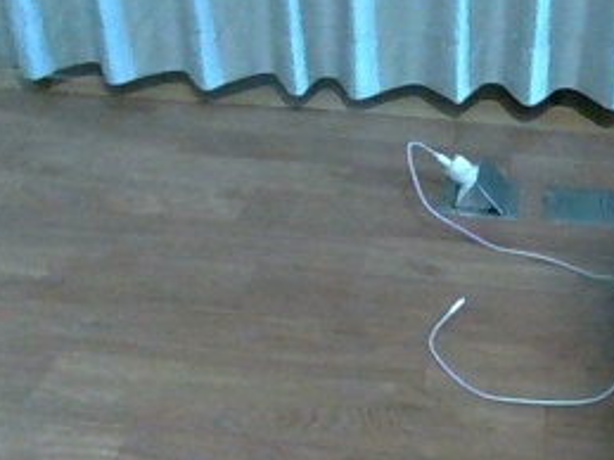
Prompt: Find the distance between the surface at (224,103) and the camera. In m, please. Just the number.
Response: 1.80

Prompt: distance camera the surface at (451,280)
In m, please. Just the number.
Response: 1.20

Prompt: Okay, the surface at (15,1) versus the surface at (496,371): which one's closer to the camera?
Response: surface at (496,371)

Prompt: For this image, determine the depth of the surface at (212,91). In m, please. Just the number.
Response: 1.76

